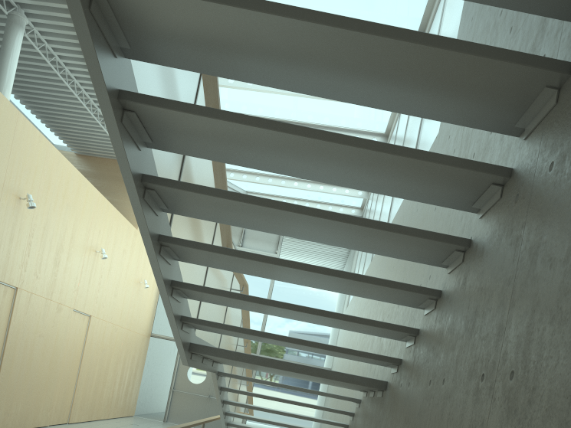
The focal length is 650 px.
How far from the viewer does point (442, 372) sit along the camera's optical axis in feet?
9.47

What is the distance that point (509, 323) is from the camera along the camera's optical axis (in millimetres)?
2068

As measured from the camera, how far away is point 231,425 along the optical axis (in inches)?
325

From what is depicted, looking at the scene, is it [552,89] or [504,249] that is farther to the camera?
[504,249]

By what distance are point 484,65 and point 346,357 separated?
9.39 ft

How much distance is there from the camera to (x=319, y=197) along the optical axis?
17.0m

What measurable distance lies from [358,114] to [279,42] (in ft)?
31.3

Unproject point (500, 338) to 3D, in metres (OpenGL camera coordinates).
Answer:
(0.72, -0.41, -2.12)

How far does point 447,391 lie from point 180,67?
1671mm

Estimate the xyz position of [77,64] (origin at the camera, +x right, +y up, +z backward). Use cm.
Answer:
(-298, 205, -1034)

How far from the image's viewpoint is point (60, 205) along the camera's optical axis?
401 inches

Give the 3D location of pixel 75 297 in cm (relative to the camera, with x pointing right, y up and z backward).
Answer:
(-356, -141, -1117)

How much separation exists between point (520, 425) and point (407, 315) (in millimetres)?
2789

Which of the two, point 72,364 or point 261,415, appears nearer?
point 72,364

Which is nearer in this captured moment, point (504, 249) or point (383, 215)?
point (504, 249)

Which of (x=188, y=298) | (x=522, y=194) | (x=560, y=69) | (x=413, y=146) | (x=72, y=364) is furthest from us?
(x=72, y=364)

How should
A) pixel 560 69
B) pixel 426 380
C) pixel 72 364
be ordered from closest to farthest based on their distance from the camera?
1. pixel 560 69
2. pixel 426 380
3. pixel 72 364

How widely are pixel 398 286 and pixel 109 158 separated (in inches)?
478

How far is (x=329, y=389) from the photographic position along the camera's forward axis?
14913 mm

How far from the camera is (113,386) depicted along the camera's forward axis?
13.9 m

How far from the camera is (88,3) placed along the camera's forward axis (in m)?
2.30

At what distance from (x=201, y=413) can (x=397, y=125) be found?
9104 millimetres

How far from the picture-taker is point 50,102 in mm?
11898
